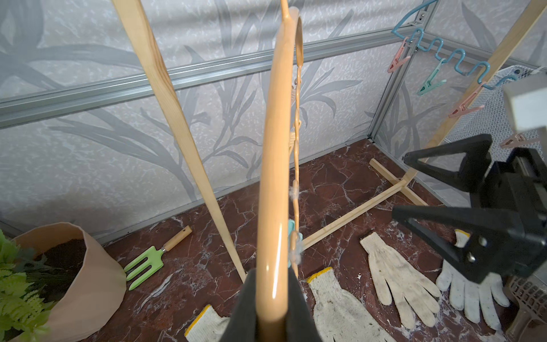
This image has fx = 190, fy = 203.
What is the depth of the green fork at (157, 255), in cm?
56.1
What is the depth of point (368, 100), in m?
0.76
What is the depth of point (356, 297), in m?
0.48
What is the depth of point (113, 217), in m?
0.56
